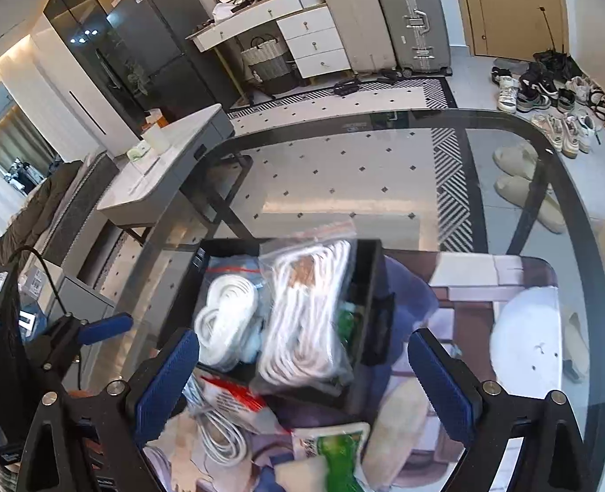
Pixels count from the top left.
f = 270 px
1. Tell me how far into the scene the surface at x=127, y=126 sits, measured from the camera.
A: 3.25 metres B: 1.65 metres C: 1.18 metres D: 2.32 metres
D
2. Tell me how far into the scene the surface at x=152, y=164 sits, measured from the camera.
A: 0.69 metres B: 0.97 metres
B
3. Tell me how far into the scene the surface at x=211, y=321 sits, measured from the camera.
A: 0.39 metres B: 0.23 metres C: 0.13 metres
B
